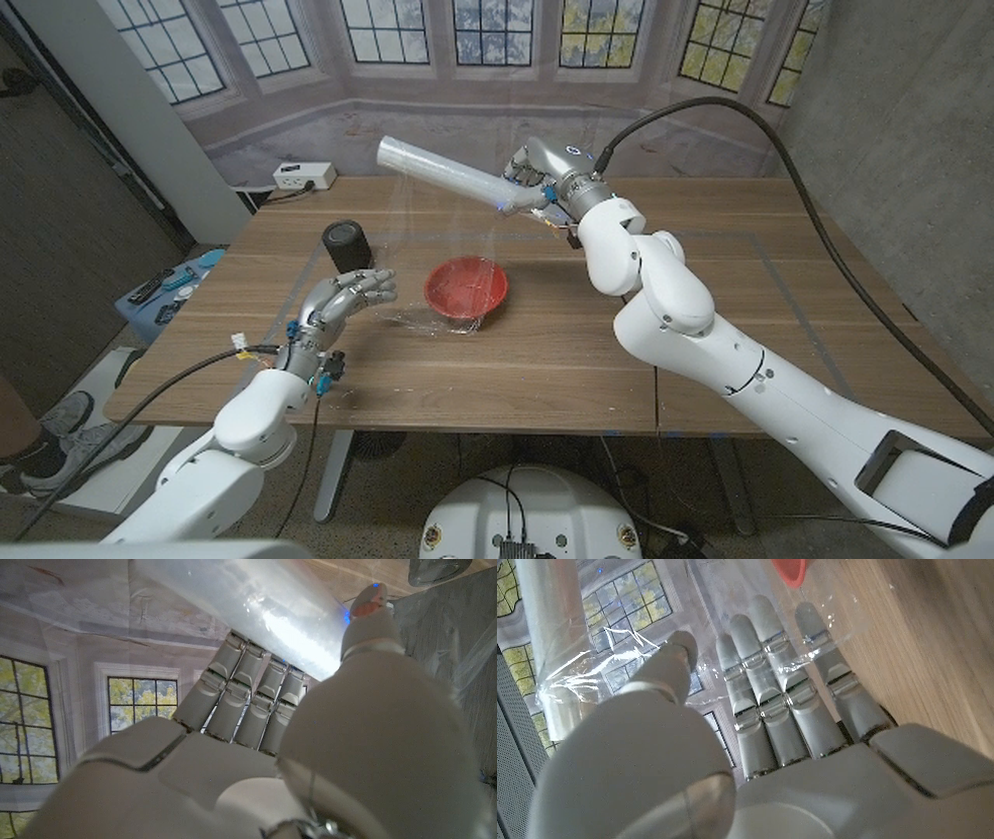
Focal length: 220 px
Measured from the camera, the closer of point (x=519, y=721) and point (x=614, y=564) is point (x=614, y=564).
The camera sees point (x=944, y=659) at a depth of 14.7 centimetres.
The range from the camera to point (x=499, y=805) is 119.9 centimetres.
